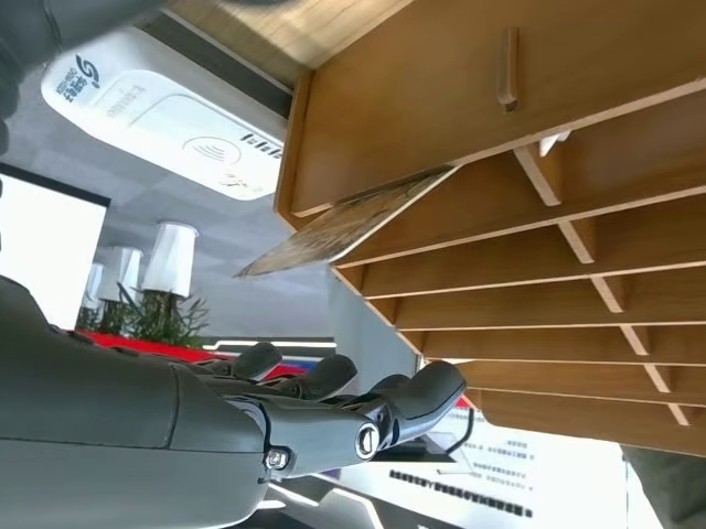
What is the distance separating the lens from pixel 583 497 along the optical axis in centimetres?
577.1

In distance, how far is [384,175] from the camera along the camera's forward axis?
0.17 meters

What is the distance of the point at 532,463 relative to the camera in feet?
19.92

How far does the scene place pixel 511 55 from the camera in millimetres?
137

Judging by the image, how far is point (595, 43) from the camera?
0.12 metres

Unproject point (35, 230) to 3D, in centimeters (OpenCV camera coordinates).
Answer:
(-175.7, -18.7, 260.0)

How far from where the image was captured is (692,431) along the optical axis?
21.7 centimetres

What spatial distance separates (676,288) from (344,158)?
12.0cm

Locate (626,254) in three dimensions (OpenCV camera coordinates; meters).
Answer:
(0.082, -0.003, 0.154)

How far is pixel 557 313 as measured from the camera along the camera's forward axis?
0.625 feet

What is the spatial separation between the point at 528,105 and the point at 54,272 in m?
3.08

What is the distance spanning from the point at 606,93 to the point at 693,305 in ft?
0.27

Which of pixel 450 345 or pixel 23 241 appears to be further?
pixel 23 241

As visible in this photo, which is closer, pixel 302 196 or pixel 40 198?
pixel 302 196

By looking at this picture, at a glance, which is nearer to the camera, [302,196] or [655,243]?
[655,243]

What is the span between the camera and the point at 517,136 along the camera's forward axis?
5.22 inches

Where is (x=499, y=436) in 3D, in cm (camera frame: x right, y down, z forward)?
(184.2, 219.3, 640.8)

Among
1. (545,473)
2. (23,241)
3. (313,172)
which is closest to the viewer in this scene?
(313,172)

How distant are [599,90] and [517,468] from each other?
6808mm

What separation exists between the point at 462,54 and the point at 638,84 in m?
0.06

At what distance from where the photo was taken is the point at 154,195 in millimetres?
2749

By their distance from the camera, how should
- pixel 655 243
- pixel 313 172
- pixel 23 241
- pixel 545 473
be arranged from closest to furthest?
pixel 655 243, pixel 313 172, pixel 23 241, pixel 545 473

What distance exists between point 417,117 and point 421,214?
40mm
